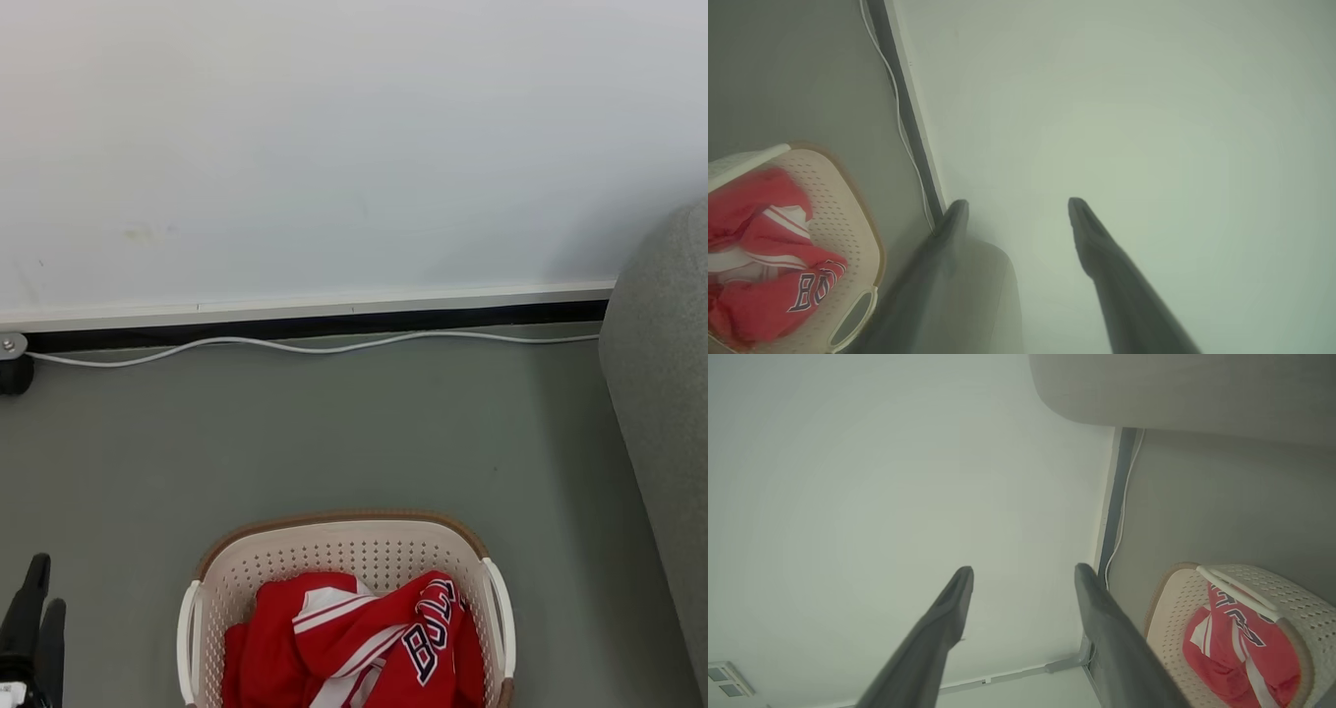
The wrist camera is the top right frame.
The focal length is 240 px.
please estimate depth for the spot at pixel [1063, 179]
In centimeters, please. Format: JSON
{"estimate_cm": 72.9}
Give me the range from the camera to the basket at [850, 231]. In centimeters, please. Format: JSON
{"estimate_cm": 42.5}
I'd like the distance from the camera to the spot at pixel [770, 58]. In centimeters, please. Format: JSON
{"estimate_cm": 36.7}
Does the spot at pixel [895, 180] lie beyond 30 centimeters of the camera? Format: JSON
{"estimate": true}
